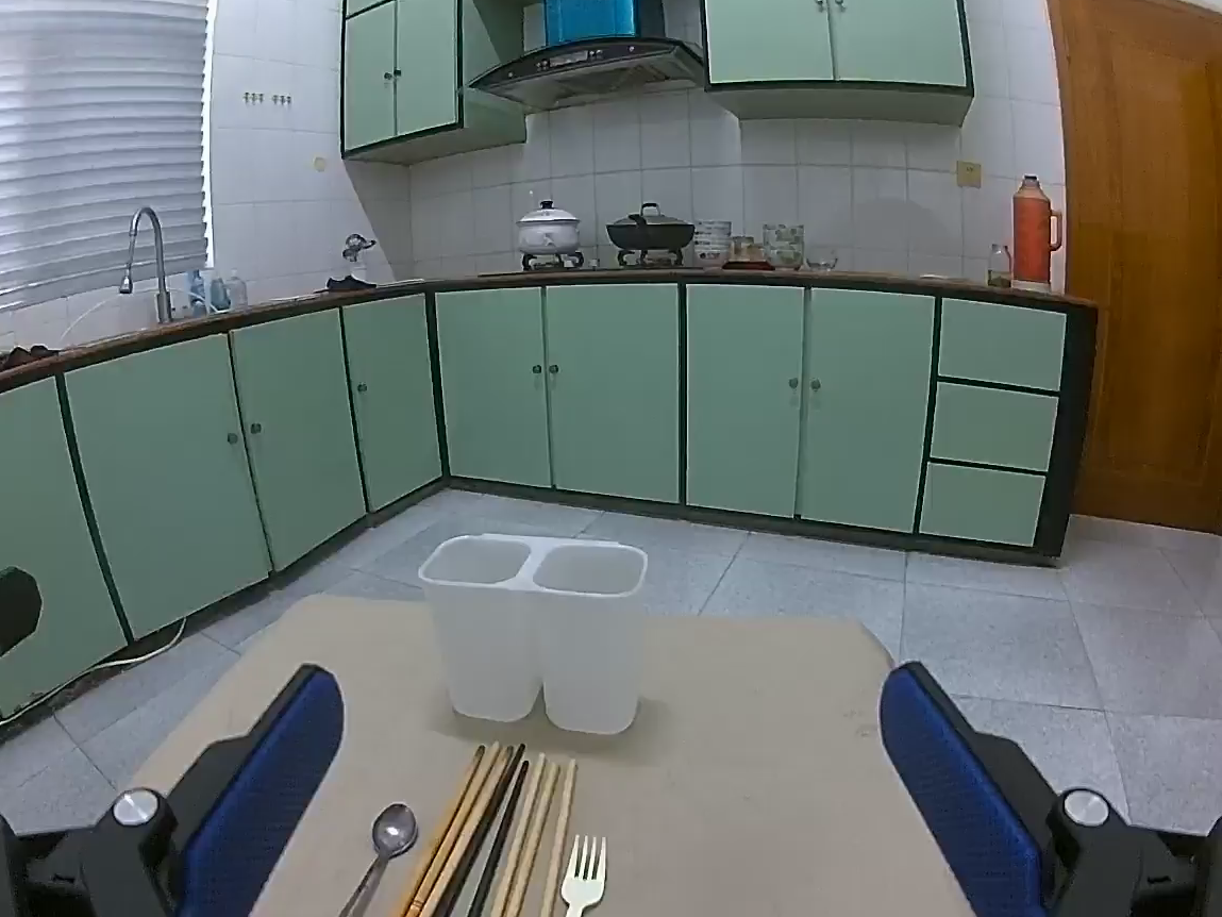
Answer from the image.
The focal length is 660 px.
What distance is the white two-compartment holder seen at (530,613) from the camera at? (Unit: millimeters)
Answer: 422 mm.
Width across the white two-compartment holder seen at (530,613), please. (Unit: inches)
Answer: 5.7 in.
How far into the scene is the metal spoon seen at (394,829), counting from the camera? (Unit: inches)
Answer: 13.9 in.
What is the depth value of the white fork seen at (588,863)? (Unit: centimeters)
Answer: 33.9 cm.
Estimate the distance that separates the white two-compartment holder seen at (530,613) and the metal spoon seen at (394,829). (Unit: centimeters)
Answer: 17.0 cm.
